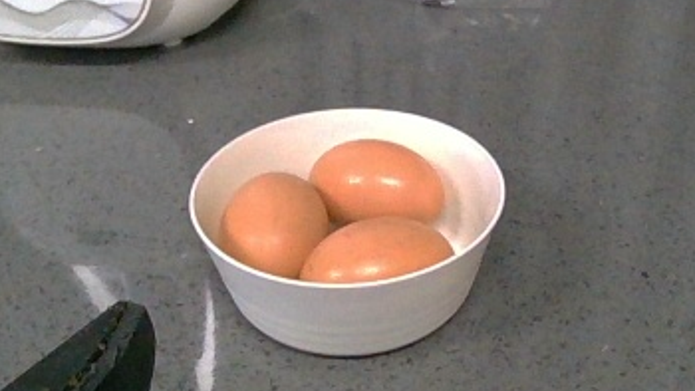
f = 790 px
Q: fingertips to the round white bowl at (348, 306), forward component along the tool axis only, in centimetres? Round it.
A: 13 cm
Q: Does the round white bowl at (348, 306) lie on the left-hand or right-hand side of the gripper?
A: Left
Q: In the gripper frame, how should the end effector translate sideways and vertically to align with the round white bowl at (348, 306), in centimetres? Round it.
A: Left by 2 cm; down by 11 cm
